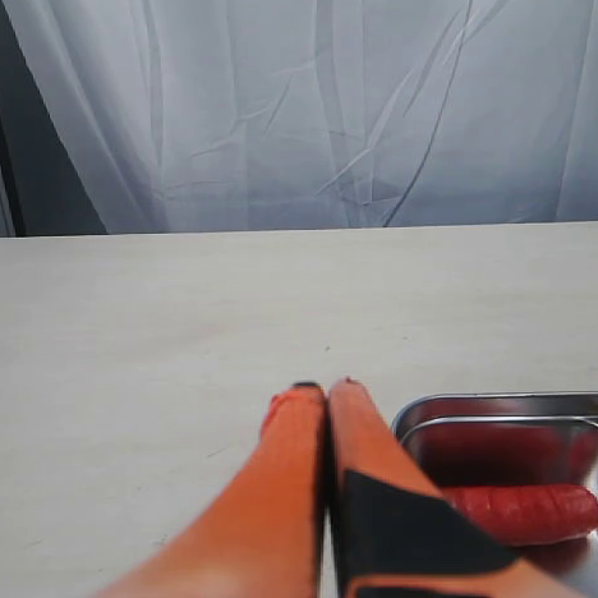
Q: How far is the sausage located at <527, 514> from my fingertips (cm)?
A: around 24.4 cm
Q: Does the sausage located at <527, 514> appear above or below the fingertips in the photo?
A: below
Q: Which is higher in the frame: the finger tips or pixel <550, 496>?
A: the finger tips
